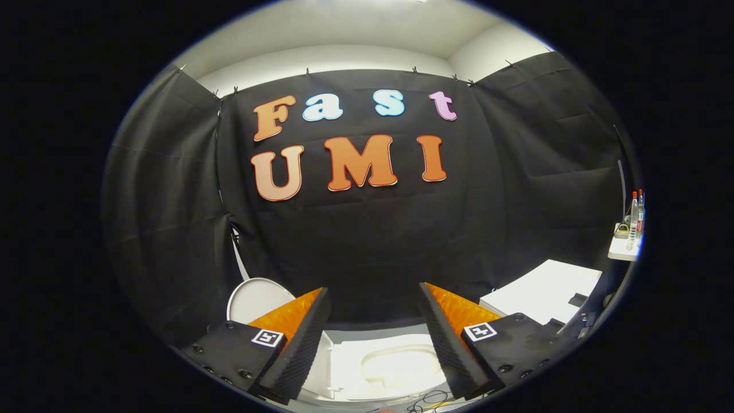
Question: what depth is the spot at x=287, y=264 at
Answer in a sentence.
Answer: It's about 1169 mm away.

Question: How far from the camera would you say the spot at x=434, y=241 is? Tell me briefly.
Answer: Roughly 1139 mm.

Question: Distance of the spot at x=488, y=250 from the lens? Tell me briefly.
Answer: About 1172 mm from the camera.

Question: Compute the norm of the vector from the spot at x=336, y=219 to the spot at x=434, y=241. Answer in a sentence.
Answer: It comes to 627 mm.

Question: Give me the range from the camera to the spot at x=276, y=196. Tell me briefly.
Answer: Roughly 1033 mm from the viewpoint.

